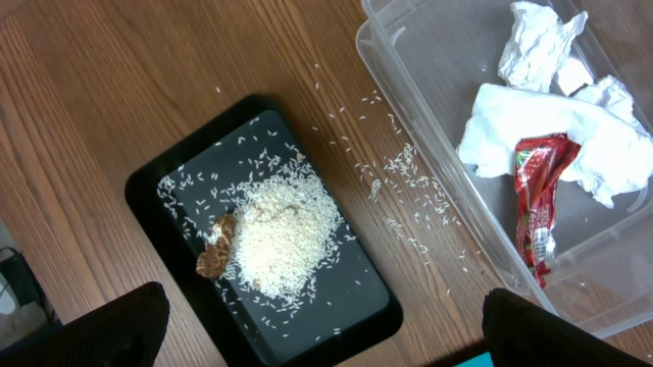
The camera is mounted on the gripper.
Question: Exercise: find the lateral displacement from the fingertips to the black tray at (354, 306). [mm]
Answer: Close to 29 mm right.

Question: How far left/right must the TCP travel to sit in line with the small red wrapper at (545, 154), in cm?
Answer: That's 19.5 cm right.

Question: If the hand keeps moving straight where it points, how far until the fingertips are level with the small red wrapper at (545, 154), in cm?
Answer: Roughly 20.7 cm.

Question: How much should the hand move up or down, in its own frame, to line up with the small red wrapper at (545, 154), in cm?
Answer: You'd move 3.3 cm down.

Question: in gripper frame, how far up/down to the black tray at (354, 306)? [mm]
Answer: Move the gripper 205 mm down.

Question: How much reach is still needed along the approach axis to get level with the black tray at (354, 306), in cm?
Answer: It's 19.5 cm.

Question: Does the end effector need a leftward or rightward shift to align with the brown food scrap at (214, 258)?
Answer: Easy: left.

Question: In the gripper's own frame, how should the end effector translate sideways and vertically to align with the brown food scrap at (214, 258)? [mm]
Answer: You'd move 119 mm left and 150 mm down.

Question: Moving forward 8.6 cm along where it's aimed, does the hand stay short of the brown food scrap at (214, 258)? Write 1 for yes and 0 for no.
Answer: 1

